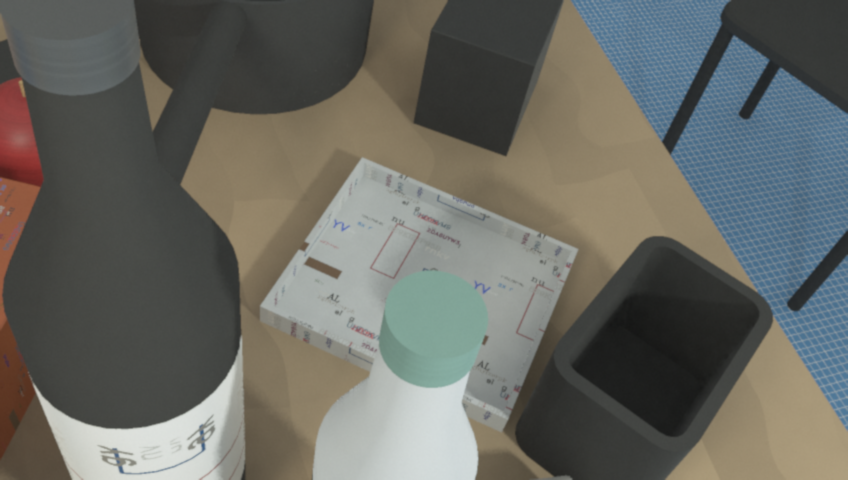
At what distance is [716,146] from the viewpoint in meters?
2.013

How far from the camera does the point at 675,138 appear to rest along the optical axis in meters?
1.768

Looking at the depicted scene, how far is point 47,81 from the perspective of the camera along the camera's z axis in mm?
212

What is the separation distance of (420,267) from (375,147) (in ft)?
0.345

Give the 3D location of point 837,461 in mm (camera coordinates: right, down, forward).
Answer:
(237, 127, 512)

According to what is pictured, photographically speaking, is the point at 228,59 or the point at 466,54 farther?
the point at 466,54

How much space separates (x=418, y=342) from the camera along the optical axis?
0.817 feet

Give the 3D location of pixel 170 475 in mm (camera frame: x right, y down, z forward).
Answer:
(-98, 91, 344)

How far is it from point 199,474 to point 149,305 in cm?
11.5

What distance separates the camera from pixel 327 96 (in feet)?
2.066

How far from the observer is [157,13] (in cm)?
56.7

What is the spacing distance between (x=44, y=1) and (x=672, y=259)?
36.2cm

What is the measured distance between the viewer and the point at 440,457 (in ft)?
0.972

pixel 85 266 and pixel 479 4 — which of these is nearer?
pixel 85 266

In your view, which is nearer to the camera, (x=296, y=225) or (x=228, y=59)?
(x=228, y=59)

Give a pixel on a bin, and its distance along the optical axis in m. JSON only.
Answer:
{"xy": [644, 367], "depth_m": 0.529}

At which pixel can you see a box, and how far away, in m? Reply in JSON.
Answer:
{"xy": [484, 68], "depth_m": 0.572}

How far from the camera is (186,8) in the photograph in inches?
21.55

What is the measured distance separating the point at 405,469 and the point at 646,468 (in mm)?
174
